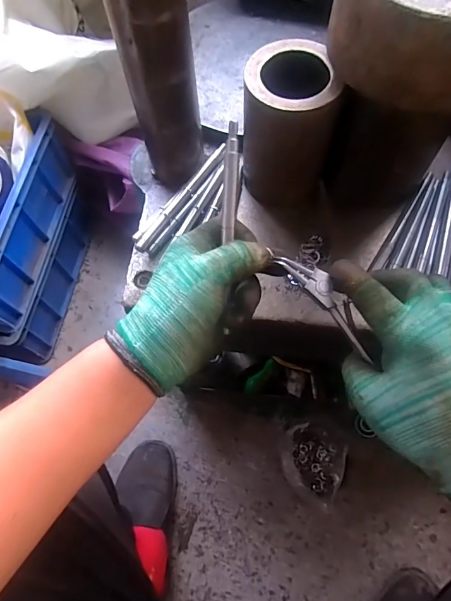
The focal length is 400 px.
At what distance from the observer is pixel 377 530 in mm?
709

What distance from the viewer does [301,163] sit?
0.400 meters

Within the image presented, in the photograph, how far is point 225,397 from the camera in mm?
802

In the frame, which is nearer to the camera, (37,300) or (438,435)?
(438,435)

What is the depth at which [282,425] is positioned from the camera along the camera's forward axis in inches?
30.33

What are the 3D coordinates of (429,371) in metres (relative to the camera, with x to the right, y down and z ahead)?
(0.130, 0.045, 0.254)

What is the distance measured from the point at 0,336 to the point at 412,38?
2.476 feet

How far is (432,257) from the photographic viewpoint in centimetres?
40.7

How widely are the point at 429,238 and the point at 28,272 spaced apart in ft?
2.159

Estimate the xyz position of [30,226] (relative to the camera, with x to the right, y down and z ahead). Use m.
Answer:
(-0.352, -0.132, 0.719)

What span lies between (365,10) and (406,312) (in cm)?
20.4

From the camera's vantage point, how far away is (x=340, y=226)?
0.450 metres

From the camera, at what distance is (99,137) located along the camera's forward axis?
31.99 inches

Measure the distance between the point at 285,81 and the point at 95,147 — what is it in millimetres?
586

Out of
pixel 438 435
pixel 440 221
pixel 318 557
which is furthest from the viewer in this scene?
pixel 318 557

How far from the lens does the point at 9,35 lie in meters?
0.637

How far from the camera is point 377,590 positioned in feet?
2.219

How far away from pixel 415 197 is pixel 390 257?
0.083m

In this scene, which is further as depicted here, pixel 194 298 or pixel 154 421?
pixel 154 421

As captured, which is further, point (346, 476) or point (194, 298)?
point (346, 476)

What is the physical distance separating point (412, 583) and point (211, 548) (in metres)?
0.334

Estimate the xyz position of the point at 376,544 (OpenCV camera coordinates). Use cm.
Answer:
(26.5, 42.8, 70.1)

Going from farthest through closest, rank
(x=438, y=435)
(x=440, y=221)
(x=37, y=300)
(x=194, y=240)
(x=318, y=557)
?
(x=37, y=300) → (x=318, y=557) → (x=440, y=221) → (x=194, y=240) → (x=438, y=435)
